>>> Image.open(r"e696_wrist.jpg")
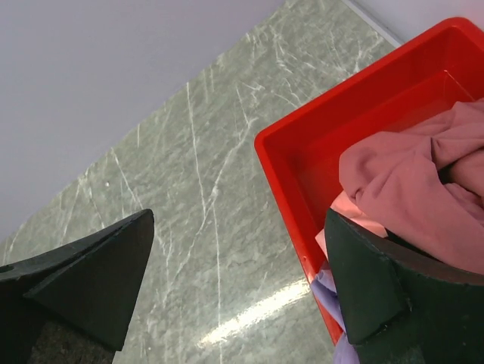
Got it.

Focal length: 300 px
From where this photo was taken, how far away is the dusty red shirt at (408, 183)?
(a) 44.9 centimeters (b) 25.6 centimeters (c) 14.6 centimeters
(b) 25.6 centimeters
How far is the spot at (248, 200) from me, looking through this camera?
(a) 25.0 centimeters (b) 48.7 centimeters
(b) 48.7 centimeters
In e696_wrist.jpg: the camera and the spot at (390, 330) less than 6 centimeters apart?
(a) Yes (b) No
(b) No
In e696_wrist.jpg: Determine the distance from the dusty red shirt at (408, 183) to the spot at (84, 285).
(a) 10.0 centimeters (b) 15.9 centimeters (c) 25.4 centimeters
(c) 25.4 centimeters
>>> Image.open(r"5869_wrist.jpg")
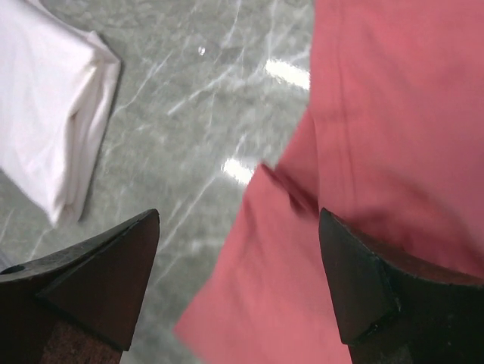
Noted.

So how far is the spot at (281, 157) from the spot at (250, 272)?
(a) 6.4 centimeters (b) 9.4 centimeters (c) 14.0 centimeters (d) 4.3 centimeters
(b) 9.4 centimeters
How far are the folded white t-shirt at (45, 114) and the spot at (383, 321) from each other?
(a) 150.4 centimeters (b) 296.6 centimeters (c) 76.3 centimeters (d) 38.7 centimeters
(d) 38.7 centimeters
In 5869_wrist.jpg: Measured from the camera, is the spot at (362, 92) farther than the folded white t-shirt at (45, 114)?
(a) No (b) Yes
(a) No
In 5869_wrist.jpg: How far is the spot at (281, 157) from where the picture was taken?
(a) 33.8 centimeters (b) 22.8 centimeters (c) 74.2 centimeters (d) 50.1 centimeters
(b) 22.8 centimeters
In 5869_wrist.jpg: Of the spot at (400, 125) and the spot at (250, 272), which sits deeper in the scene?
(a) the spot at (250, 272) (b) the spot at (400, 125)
(a) the spot at (250, 272)
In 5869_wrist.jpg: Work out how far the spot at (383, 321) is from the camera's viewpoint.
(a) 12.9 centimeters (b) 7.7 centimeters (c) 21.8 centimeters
(b) 7.7 centimeters
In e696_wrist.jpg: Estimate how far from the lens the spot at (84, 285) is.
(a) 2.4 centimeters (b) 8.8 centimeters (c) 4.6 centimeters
(b) 8.8 centimeters
